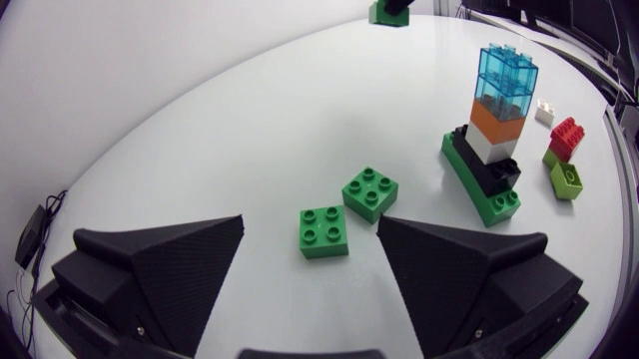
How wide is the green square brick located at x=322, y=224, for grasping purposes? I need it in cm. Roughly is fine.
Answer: approx. 3 cm
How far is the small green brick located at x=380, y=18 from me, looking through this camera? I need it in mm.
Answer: approx. 161 mm
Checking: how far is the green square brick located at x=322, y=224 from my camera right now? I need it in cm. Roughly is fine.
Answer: approx. 15 cm
